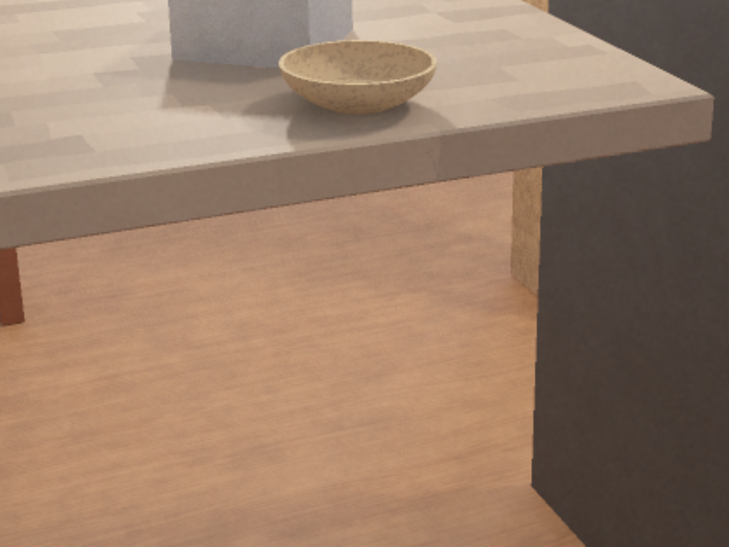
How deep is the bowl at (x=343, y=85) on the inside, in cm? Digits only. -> 1.9
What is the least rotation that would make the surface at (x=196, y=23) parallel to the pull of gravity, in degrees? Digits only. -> 0
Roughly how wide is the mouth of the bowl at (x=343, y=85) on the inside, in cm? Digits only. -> 8.4
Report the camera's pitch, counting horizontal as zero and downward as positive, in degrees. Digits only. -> 25
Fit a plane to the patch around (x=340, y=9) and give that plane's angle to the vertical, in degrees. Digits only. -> 0
